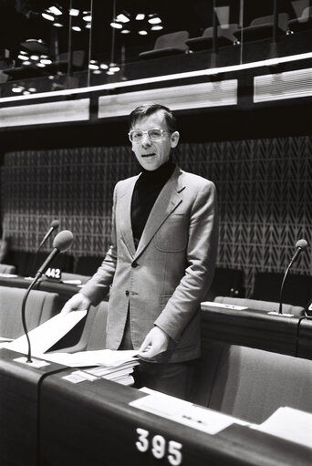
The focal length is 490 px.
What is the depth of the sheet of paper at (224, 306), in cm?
329.7
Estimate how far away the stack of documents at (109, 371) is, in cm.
133.2
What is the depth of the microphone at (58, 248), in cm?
154.1
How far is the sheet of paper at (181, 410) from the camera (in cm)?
100.1
